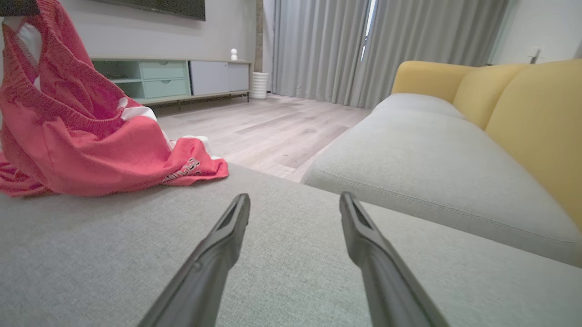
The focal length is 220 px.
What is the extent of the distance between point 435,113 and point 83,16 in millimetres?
2504

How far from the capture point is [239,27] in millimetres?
2900

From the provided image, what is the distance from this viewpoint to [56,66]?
23.7cm

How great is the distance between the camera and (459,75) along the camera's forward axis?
2.03 metres

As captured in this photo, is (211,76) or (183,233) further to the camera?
(211,76)

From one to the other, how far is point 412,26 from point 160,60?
9.627 feet

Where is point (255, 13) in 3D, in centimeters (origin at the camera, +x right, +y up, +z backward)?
(-49.7, 234.7, -307.4)

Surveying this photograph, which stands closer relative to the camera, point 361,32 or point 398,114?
point 398,114

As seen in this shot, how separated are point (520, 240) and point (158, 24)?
9.292 ft

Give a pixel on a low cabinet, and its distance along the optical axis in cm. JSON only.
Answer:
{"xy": [182, 76], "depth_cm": 204.7}

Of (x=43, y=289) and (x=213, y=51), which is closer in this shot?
(x=43, y=289)

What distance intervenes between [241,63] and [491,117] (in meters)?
2.48

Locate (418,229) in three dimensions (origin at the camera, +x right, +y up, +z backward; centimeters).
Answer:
(15.9, -5.9, -27.8)

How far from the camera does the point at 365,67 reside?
316.4 centimetres

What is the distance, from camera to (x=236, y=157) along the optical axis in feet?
4.46

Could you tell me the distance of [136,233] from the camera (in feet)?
0.73

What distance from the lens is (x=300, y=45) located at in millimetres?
3448

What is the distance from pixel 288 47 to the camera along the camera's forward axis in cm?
353.6
